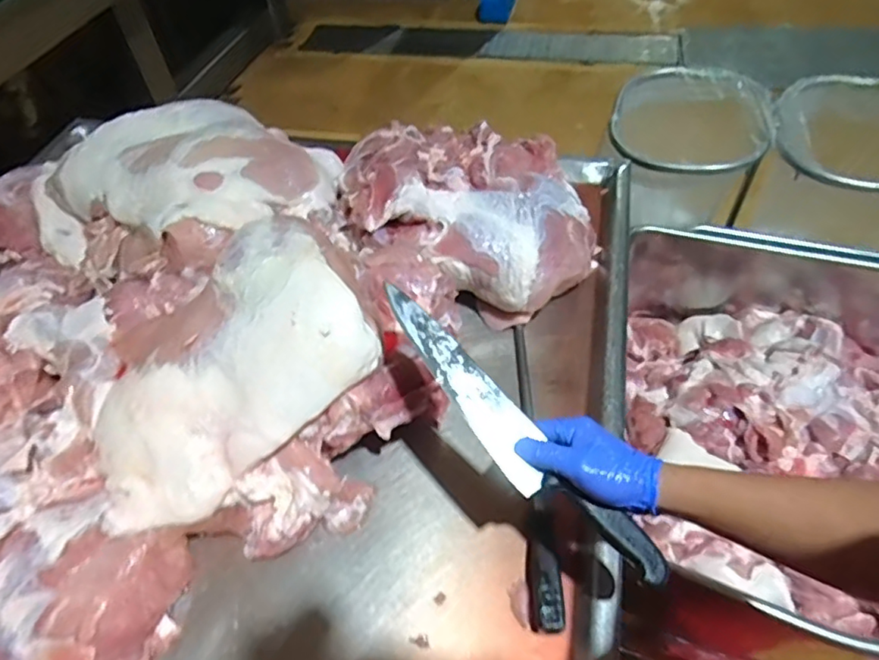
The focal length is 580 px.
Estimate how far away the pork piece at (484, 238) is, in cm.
87.2
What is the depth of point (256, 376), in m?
0.612
